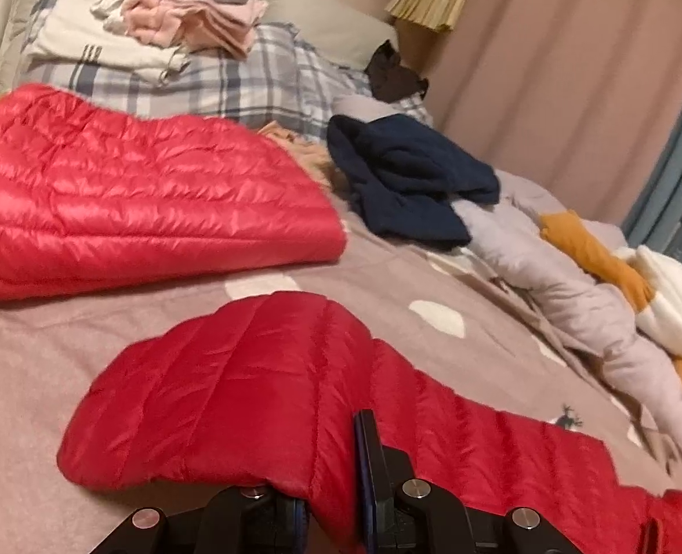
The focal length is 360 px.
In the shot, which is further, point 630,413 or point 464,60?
point 464,60

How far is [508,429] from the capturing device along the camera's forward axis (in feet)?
0.577

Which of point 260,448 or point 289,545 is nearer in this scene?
point 289,545

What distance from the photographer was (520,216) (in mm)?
759

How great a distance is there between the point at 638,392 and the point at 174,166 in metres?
0.598

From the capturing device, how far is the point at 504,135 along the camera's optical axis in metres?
1.207

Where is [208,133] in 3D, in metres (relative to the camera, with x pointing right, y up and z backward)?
(-0.135, 0.154, -0.335)

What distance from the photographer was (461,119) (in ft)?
4.276

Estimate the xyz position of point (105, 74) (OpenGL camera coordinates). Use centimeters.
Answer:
(-37.4, 34.8, -42.1)

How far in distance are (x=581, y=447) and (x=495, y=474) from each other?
80mm

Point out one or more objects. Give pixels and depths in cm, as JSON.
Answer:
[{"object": "plaid blanket", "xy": [247, 83], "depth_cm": 60.5}, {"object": "navy garment", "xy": [409, 181], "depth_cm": 55.6}]

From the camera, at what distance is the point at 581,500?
147 mm

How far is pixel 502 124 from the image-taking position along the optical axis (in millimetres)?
1203

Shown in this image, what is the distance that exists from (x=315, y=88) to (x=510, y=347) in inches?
29.64

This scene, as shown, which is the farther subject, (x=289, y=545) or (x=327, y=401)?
(x=327, y=401)

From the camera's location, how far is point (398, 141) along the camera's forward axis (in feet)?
1.864

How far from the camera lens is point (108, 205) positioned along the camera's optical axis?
0.710 ft

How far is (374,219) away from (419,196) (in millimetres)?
120
